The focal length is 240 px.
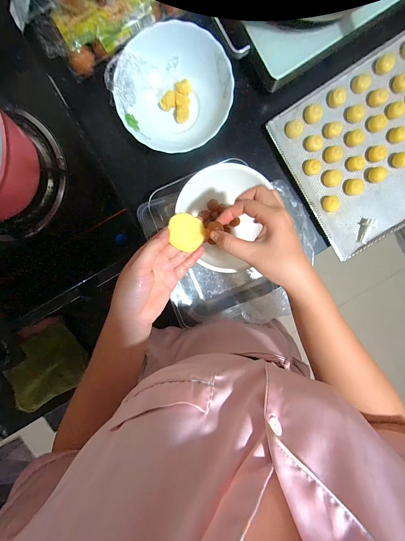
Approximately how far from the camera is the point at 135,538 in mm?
137

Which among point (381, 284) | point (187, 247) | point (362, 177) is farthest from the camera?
point (381, 284)

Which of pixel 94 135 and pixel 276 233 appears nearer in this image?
pixel 276 233

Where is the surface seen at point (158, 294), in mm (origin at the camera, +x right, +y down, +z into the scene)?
(-58, 31, 307)

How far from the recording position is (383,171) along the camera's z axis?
1.464 feet

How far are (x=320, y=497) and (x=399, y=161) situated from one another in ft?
1.799

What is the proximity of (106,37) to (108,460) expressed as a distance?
0.579m

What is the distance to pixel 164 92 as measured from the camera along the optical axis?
0.436 metres

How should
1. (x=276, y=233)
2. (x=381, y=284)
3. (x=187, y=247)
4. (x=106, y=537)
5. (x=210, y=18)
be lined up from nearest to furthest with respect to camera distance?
(x=106, y=537), (x=276, y=233), (x=187, y=247), (x=210, y=18), (x=381, y=284)

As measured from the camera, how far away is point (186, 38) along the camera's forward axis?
15.50 inches

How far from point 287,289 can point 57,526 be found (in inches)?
10.42

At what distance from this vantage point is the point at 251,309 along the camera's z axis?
1.457ft

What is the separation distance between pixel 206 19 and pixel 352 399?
616 mm

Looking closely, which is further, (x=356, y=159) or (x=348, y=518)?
(x=356, y=159)

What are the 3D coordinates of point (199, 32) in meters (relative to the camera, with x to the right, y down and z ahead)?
(-0.006, -0.388, 0.385)

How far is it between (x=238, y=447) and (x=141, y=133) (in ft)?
1.529

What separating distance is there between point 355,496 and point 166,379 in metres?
0.156

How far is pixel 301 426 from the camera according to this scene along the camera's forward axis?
188 mm

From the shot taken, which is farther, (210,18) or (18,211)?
(210,18)

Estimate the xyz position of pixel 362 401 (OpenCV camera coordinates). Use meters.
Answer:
(0.187, 0.153, 0.276)

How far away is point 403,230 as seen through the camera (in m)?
1.274

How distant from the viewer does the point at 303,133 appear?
0.457m

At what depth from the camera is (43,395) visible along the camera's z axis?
49.2cm
